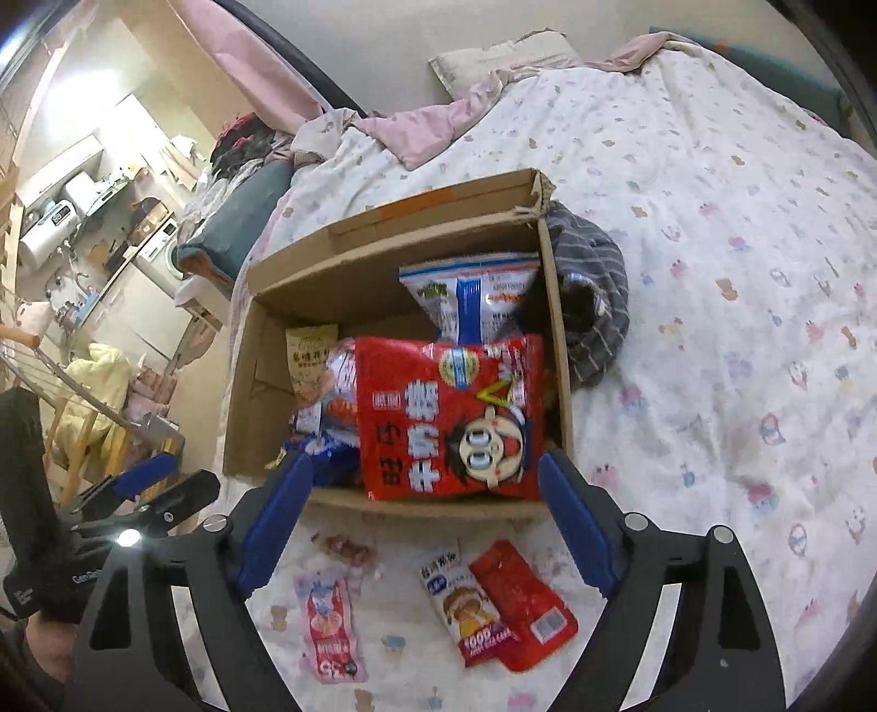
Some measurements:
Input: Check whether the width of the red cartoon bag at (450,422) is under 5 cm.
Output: no
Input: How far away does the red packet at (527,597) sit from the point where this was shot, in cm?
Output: about 18.0 cm
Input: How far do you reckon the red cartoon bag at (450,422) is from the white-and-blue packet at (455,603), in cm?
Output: about 12.8 cm
